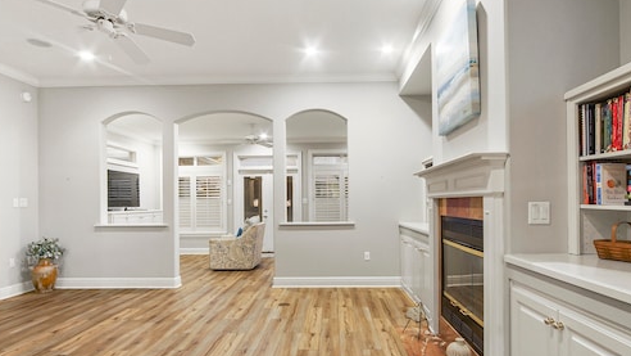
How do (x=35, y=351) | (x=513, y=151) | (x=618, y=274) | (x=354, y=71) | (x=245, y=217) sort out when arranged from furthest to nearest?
(x=245, y=217) > (x=354, y=71) > (x=35, y=351) > (x=513, y=151) > (x=618, y=274)

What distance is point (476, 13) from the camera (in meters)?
2.18

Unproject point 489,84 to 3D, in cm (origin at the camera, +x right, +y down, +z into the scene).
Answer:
(101, -54, 203)

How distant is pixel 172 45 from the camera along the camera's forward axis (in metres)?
4.03

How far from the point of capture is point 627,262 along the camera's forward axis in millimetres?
1510

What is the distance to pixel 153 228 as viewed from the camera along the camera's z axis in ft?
16.2

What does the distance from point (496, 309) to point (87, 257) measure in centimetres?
522

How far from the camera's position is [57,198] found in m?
5.04

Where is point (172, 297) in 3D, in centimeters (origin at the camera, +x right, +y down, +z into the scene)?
(-178, 150, 444)

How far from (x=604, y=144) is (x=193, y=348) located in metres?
3.09

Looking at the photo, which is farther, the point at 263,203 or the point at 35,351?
the point at 263,203

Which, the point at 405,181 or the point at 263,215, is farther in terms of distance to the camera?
the point at 263,215

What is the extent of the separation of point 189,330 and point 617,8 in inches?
153

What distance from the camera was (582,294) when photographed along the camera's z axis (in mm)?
1279

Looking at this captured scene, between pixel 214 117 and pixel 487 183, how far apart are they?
18.6 ft

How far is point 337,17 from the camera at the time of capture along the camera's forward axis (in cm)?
339

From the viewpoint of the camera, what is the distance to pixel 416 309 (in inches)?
123

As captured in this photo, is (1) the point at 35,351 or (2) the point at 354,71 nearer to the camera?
(1) the point at 35,351

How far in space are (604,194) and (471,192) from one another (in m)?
0.64

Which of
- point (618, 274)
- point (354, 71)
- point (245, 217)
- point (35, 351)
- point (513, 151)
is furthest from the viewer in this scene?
point (245, 217)

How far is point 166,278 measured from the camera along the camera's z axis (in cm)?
491

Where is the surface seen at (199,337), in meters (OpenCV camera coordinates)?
(-1.02, 1.41, 3.12)

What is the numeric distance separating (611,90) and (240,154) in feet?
25.6
